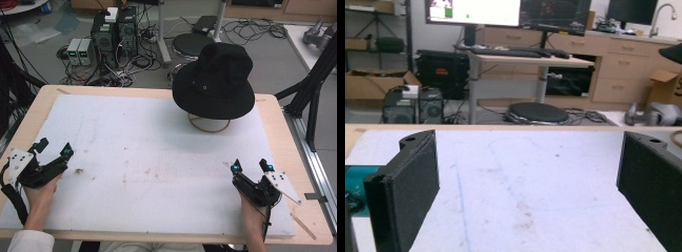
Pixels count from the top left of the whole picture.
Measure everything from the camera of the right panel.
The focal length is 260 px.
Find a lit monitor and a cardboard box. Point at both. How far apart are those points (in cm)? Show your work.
Lit monitor: pixel (474, 7), depth ≈ 159.4 cm
Cardboard box: pixel (363, 82), depth ≈ 221.0 cm
Offset in the image plane ≈ 107.7 cm
Depth offset = 221.0 − 159.4 = 61.6 cm
Total distance = √(offset in the image plane² + depth offset²) = √(107.7² + 61.6²) = 124.1 cm
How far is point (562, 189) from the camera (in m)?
0.291
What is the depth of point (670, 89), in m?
2.713
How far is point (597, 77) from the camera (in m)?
2.839
